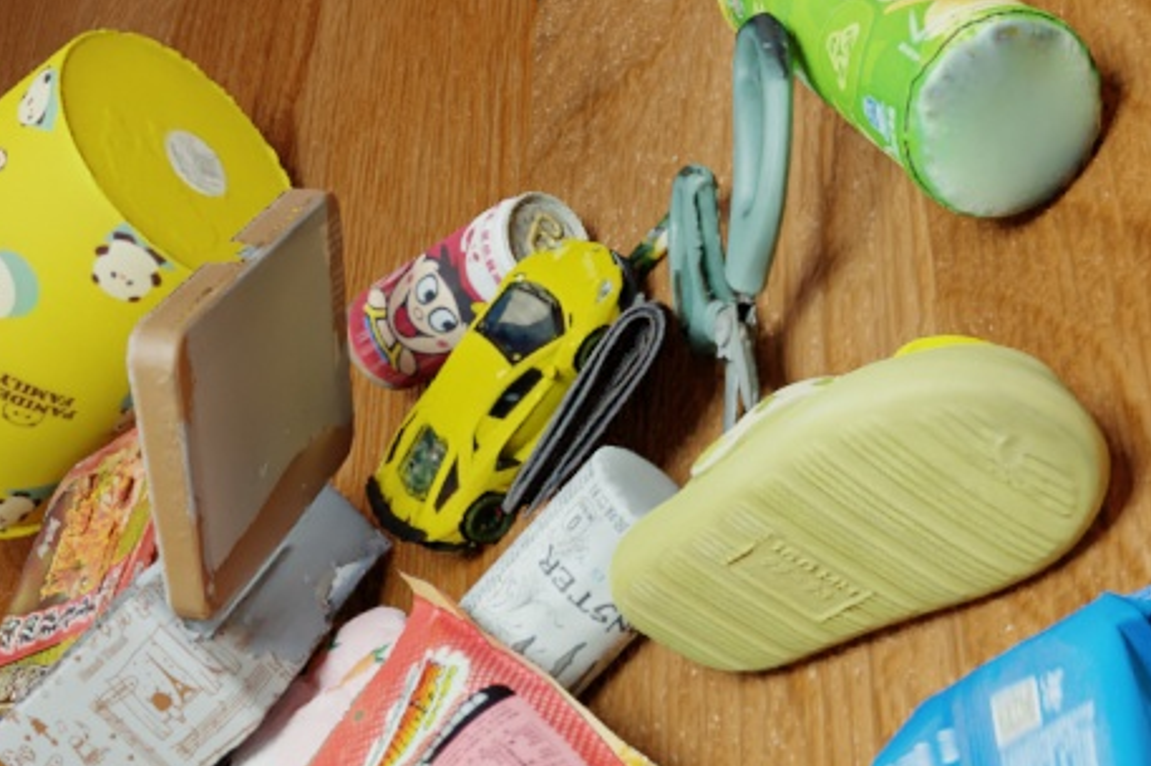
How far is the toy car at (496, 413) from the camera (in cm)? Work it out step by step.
Edge pixels: (657, 238), (442, 551)
True size parallel to the image plane ~ 16.5 cm
Size in pixels = sqrt((657 - 442)**2 + (551 - 238)**2) = 380 px
Focal length ~ 2310 px
Depth = focal length * true size / size in pixels = 2310 * 16.5 / 380 = 100.3 cm
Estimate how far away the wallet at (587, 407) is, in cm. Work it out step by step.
Edge pixels: (657, 302), (515, 515)
True size parallel to the image plane ~ 10.1 cm
Size in pixels = sqrt((657 - 515)**2 + (515 - 302)**2) = 256 px
Depth = focal length * true size / size in pixels = 2310 * 10.1 / 256 = 91.1 cm
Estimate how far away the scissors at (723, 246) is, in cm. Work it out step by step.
Edge pixels: (779, 22), (728, 424)
True size parallel to the image plane ~ 15.3 cm
Size in pixels = sqrt((779 - 728)**2 + (424 - 22)**2) = 405 px
Depth = focal length * true size / size in pixels = 2310 * 15.3 / 405 = 87.3 cm
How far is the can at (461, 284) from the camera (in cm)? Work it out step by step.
Edge pixels: (361, 370), (553, 196)
True size parallel to the image plane ~ 12.2 cm
Size in pixels = sqrt((553 - 361)**2 + (370 - 196)**2) = 259 px
Depth = focal length * true size / size in pixels = 2310 * 12.2 / 259 = 108.8 cm
